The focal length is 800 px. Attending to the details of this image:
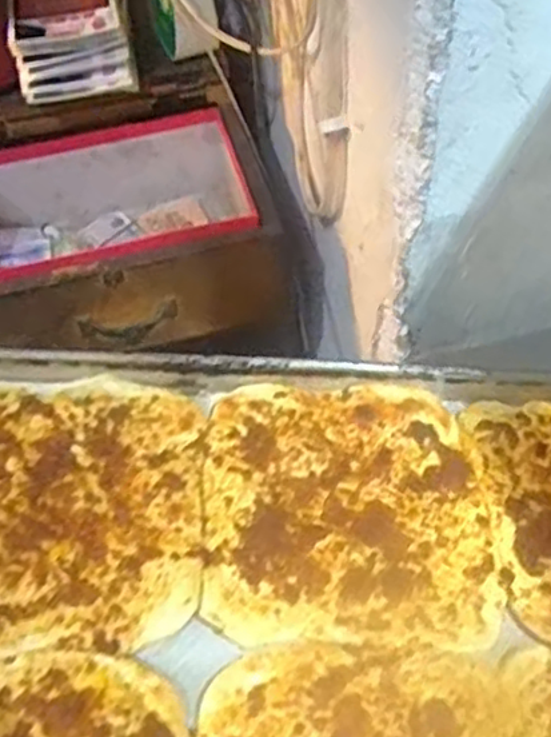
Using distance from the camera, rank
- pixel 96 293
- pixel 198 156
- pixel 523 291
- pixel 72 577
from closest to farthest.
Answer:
pixel 72 577 → pixel 523 291 → pixel 96 293 → pixel 198 156

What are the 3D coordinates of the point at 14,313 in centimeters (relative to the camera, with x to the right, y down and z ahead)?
(-24.5, -5.2, 75.7)

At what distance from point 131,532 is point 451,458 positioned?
224mm

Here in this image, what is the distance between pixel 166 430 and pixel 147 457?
0.076 ft

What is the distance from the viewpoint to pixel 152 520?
501 mm

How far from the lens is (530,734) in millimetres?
452

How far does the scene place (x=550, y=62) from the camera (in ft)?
1.653

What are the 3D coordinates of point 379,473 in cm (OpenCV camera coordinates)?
(7.1, 7.1, 54.5)

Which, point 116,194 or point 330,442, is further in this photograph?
point 116,194

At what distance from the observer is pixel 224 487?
523 millimetres

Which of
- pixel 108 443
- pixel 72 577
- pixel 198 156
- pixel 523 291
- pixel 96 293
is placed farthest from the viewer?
pixel 198 156

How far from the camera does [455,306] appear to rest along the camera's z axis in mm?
684

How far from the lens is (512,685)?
0.472 meters

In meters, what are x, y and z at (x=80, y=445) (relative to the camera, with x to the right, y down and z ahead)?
(-0.126, 0.049, 0.525)

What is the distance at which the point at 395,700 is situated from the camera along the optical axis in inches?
17.81

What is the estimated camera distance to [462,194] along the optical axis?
57.7 cm

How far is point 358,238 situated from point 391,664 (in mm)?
385

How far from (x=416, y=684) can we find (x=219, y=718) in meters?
0.112

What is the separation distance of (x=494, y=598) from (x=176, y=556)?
0.198m

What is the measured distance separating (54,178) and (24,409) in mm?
442

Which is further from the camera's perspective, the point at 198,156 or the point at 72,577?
the point at 198,156

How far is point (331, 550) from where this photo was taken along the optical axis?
508 mm

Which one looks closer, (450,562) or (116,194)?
(450,562)
